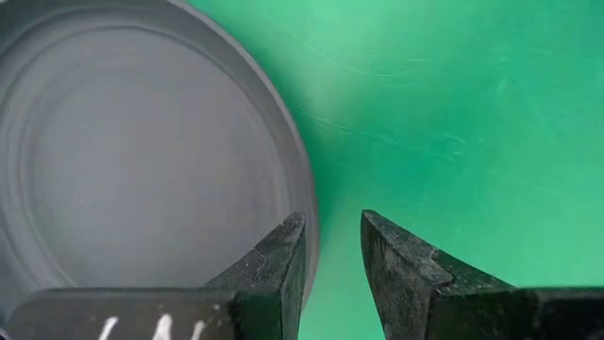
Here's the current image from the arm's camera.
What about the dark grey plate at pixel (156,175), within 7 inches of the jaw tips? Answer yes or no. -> yes
